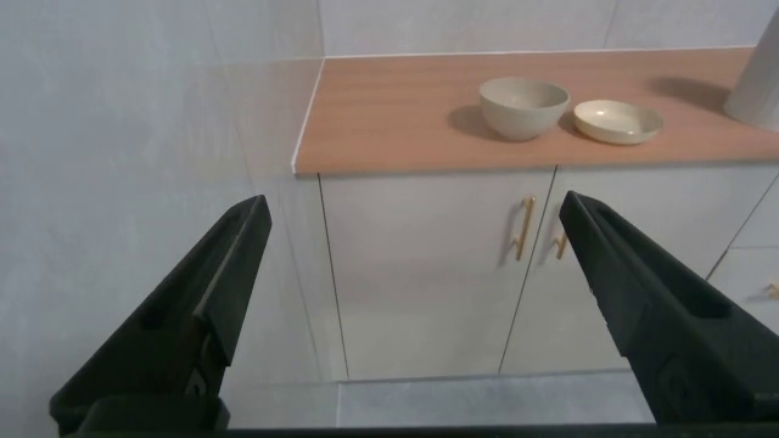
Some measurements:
Prompt: On which side should I place a label so it stays clear of the bowl located at (523, 116), left or right?
[A] left [B] right
Response: [A] left

Prompt: Turning the picture 90 degrees anticlockwise into portrait, which half would hold the brass handle, the bottom or top?
[A] top [B] bottom
Response: [A] top

Prompt: If the gripper is at the image centre, which way, right or left, must it move in the image to get away from the bowl located at (523, 116)?
[A] right [B] left
Response: [B] left

